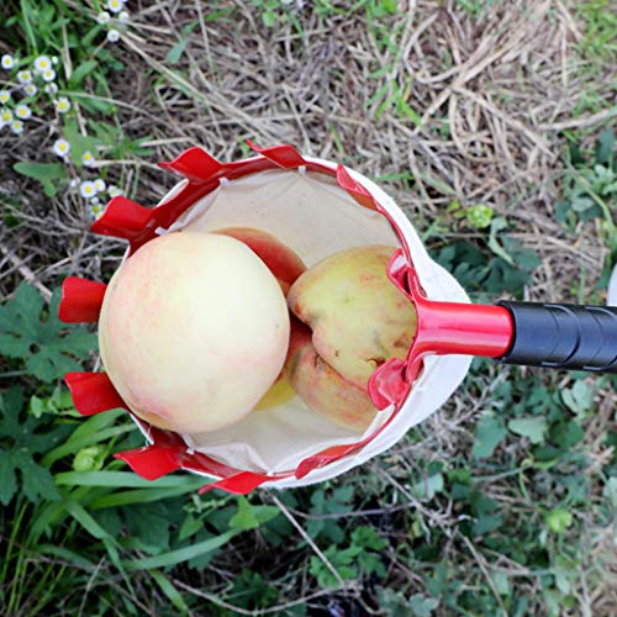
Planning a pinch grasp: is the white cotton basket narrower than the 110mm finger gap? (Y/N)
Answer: N
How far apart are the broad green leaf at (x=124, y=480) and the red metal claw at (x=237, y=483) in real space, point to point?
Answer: The 3D distance between the broad green leaf at (x=124, y=480) and the red metal claw at (x=237, y=483) comes to 134mm.
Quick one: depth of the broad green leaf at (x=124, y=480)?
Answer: From the lens, the broad green leaf at (x=124, y=480) is about 546mm away.
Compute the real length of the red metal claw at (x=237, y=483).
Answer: The actual length of the red metal claw at (x=237, y=483) is close to 29mm.
